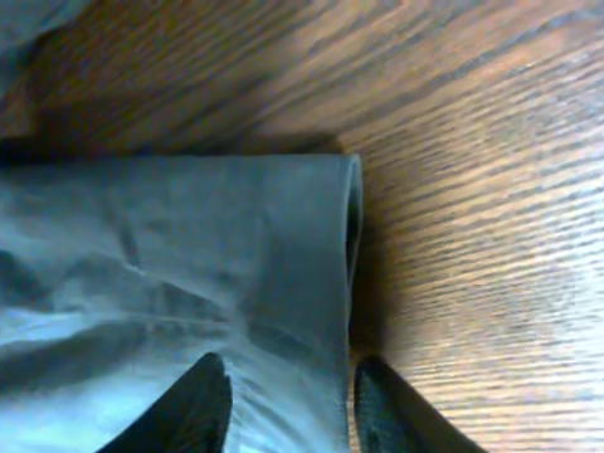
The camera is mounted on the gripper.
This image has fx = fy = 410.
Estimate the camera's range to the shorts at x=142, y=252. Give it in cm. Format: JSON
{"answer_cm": 11.0}
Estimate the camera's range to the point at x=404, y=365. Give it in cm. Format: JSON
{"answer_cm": 10.7}
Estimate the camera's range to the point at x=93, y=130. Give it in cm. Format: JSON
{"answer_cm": 12.6}
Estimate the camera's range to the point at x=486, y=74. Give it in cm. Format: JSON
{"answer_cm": 8.1}
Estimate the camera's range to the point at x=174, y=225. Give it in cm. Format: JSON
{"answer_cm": 10.5}
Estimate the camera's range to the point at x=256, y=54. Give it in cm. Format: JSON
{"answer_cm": 9.8}
